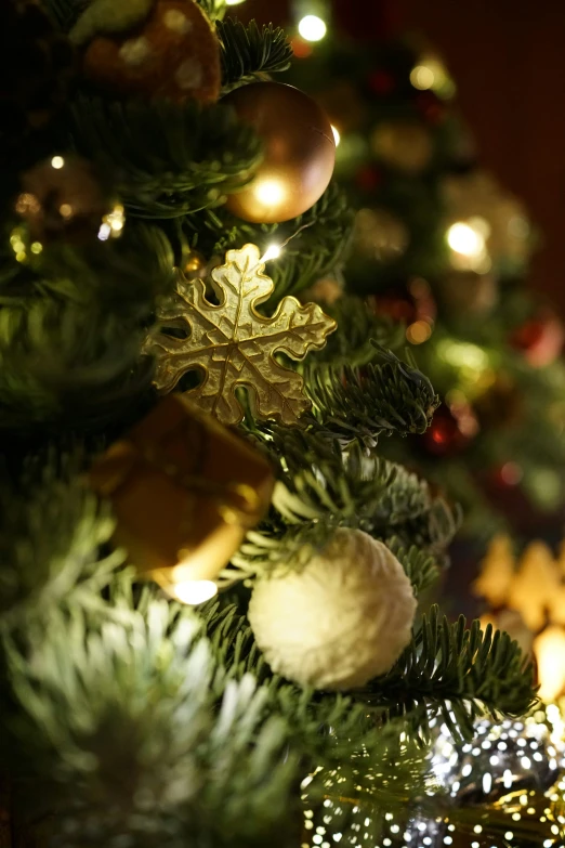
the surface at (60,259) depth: 48.0 cm
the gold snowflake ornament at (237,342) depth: 56.3 cm
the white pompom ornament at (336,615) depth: 49.1 cm
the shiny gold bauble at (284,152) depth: 54.8 cm
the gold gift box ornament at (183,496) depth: 46.7 cm
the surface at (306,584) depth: 49.4 cm
